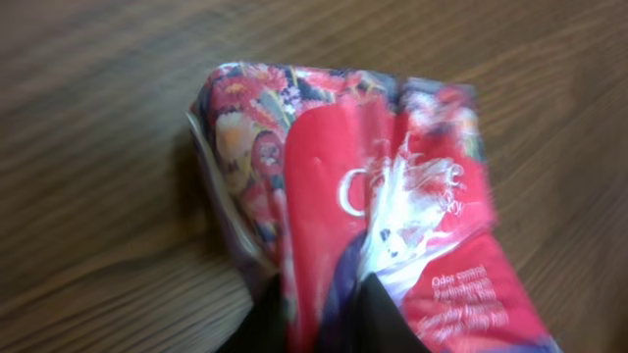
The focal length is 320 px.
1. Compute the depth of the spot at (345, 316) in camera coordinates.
2.8 inches
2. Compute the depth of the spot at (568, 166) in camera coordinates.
11.1 inches
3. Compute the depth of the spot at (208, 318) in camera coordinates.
6.4 inches
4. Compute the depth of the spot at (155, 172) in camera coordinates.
5.9 inches
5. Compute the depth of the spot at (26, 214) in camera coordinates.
5.2 inches
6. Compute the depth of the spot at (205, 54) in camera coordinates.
6.2 inches
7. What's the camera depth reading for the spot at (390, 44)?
7.8 inches
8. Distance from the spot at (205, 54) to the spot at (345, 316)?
5.5 inches
